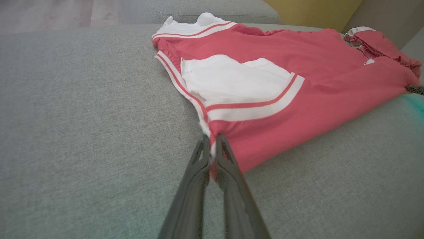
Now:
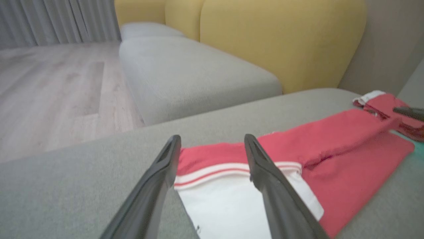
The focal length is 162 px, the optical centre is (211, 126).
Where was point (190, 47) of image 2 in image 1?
out of view
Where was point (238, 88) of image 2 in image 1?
[235, 13]
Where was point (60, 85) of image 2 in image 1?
[47, 8]
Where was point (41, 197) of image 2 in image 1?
[33, 46]
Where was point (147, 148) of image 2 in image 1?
[133, 30]
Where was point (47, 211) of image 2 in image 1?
[39, 52]
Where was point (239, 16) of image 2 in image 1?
out of view
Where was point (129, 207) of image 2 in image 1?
on the gripper
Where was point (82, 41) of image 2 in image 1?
out of view
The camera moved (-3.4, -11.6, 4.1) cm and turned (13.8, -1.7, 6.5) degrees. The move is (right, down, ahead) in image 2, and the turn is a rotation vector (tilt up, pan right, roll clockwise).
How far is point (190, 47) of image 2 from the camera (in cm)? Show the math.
Same point in image 1: out of view, so can't triangulate
Depth by eye: about 94.2 cm
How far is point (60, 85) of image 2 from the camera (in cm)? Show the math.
Same point in image 1: (47, 8)
Lens distortion: too large to triangulate
Depth by eye: about 127.5 cm
